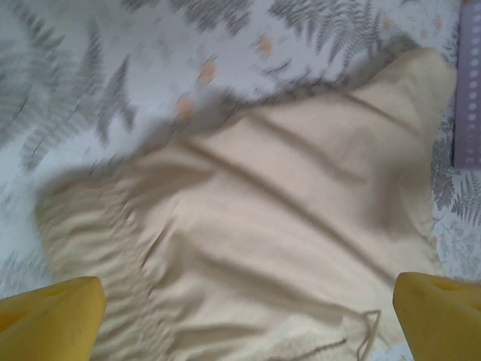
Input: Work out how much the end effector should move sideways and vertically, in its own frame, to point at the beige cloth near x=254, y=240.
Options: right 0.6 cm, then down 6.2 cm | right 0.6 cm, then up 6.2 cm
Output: right 0.6 cm, then down 6.2 cm
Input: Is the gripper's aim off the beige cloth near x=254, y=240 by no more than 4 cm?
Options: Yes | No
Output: No
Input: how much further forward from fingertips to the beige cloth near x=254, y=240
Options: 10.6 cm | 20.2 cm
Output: 10.6 cm
